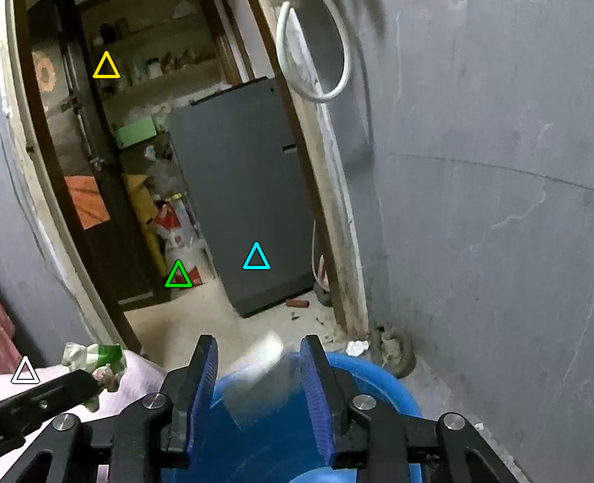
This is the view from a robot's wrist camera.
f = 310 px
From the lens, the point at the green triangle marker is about 61.7 inches away.
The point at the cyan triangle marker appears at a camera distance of 45.1 inches.
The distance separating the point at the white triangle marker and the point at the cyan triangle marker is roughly 34.8 inches.
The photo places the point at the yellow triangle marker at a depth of 56.4 inches.
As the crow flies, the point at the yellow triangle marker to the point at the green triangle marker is 57.2 inches.
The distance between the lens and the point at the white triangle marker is 19.3 inches.
